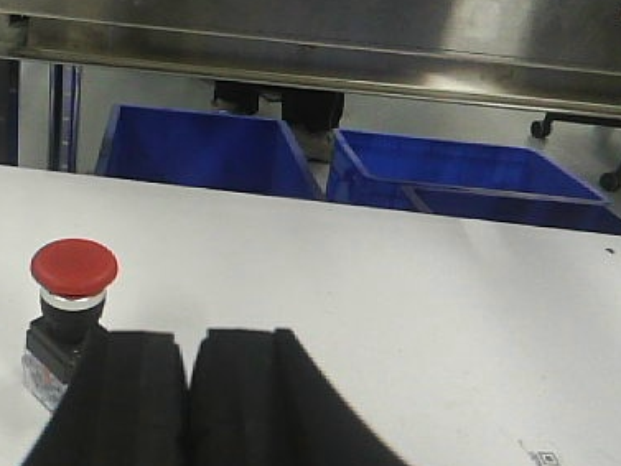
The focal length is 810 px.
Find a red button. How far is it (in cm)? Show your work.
Location: (73, 269)
Opposite edges: (32, 268), (117, 268)
Size in the image = 117 - 32 = 85 px
Actual size ≈ 3.7 cm
Depth = focal length * actual size / size in the image = 810 * 3.7 / 85 = 35.3 cm
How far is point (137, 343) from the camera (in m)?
0.105
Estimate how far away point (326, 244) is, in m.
0.515
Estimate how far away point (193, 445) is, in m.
0.086
